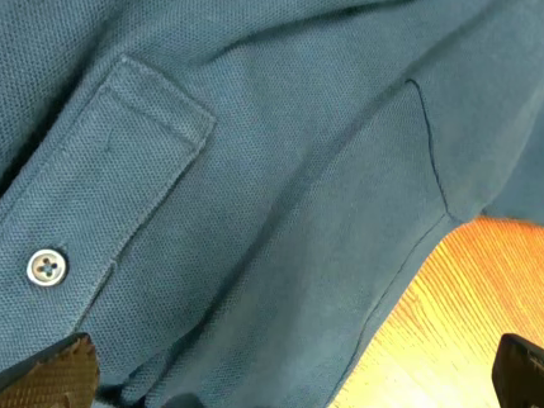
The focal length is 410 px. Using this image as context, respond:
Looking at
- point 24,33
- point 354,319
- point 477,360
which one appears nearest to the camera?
point 24,33

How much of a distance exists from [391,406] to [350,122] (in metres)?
0.17

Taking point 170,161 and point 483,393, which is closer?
point 170,161

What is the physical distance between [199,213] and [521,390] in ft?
0.34

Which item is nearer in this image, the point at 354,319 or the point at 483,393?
the point at 354,319

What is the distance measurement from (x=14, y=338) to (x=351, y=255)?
124 mm

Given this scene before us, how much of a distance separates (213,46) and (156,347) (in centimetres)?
10.3

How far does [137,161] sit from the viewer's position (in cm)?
13.2

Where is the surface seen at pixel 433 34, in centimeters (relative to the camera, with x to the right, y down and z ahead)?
(6.4, -6.7, 15.9)

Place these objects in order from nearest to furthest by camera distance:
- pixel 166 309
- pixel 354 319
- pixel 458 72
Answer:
pixel 166 309 < pixel 458 72 < pixel 354 319

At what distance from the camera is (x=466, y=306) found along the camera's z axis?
0.23 meters

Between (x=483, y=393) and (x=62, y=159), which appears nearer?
(x=62, y=159)

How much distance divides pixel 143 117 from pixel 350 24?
0.08 metres

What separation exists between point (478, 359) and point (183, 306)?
0.19 meters

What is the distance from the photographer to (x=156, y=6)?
0.428ft

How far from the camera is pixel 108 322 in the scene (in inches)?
5.26

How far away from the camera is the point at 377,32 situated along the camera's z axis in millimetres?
154

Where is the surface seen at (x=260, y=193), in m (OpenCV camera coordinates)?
(-0.004, -0.004, 0.151)

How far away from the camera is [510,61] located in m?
0.17

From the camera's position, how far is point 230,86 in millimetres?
143

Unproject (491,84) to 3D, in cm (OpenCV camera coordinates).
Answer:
(9.4, -5.1, 17.0)

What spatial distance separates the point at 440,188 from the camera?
0.599ft

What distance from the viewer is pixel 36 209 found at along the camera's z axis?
0.411 ft
